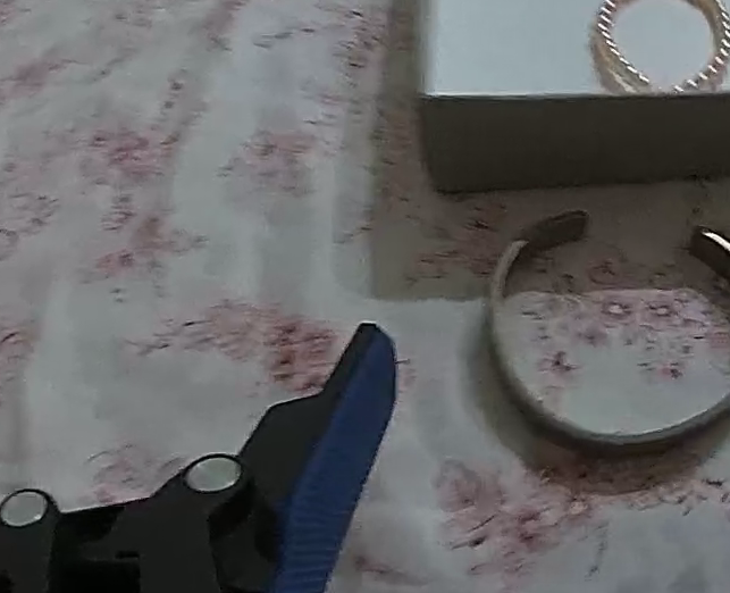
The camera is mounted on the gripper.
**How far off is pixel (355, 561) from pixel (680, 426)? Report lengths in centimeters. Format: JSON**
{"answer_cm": 7.5}

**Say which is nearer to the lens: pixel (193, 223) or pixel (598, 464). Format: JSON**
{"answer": "pixel (598, 464)"}

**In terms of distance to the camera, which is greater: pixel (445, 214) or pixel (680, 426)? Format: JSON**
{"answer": "pixel (445, 214)"}

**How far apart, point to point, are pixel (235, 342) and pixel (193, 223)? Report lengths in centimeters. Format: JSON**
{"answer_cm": 4.3}

